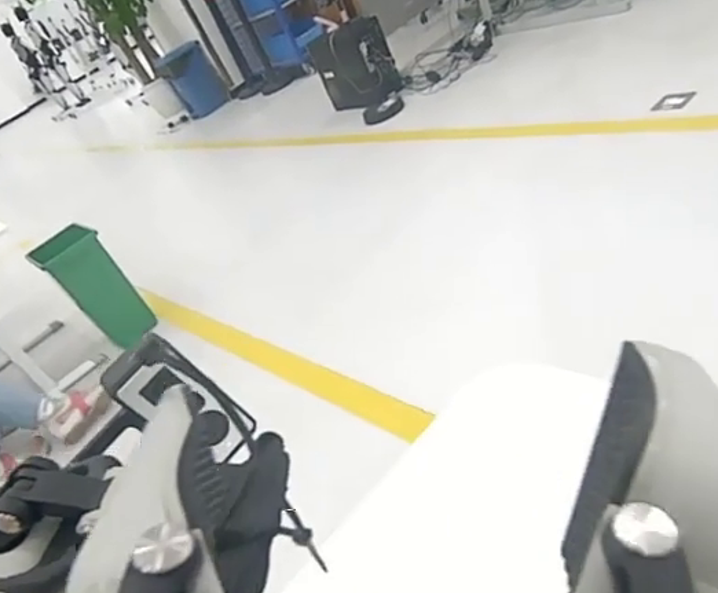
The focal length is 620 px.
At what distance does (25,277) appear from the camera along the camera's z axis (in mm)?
3880

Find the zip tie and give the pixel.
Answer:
[301, 541]

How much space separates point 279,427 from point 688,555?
1.785m

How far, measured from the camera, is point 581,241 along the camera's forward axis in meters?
1.904

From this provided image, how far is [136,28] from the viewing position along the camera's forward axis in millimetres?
5288

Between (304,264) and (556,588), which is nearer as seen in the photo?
(556,588)

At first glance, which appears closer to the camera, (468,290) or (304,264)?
(468,290)

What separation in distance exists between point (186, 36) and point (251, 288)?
3.430 metres

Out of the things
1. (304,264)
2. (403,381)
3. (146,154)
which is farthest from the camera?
(146,154)

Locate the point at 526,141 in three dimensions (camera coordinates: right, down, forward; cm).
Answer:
(70.6, -62.0, 262.5)

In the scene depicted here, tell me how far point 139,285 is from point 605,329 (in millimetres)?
2357

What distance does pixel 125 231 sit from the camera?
3.870m

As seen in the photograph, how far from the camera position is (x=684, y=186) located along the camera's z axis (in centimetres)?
189.6

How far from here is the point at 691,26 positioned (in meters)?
2.828

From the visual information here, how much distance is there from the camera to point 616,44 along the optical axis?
9.928ft

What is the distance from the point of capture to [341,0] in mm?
4102

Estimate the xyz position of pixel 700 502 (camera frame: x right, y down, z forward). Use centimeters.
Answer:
(4.6, 2.8, 7.6)

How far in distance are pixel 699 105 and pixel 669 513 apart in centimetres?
257.9
